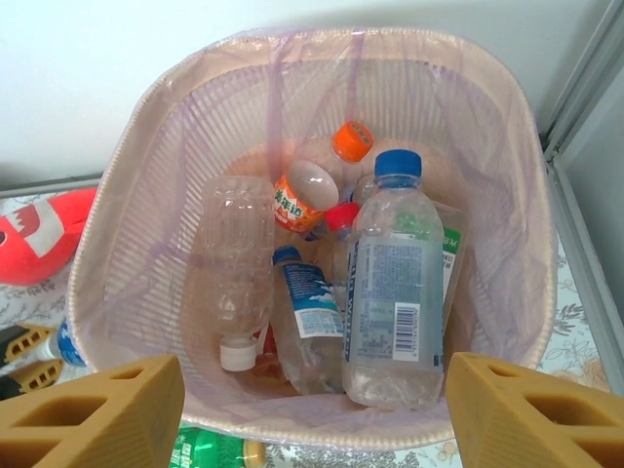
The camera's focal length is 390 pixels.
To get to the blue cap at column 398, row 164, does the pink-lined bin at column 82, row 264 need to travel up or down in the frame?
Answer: Up
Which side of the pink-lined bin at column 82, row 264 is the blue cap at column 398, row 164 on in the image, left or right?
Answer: Right
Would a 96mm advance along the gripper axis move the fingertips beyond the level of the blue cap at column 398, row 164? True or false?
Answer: False
